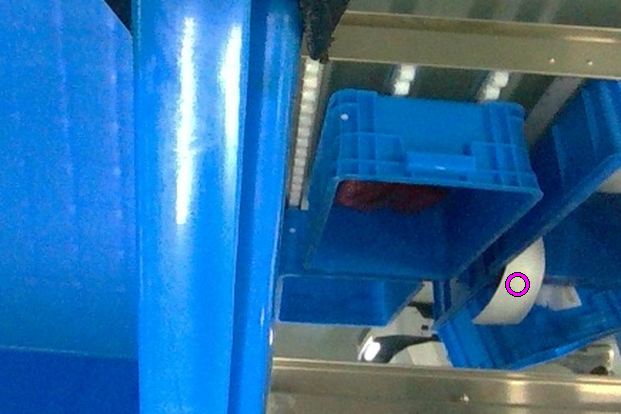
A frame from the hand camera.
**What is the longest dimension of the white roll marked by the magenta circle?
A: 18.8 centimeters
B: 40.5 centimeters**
A

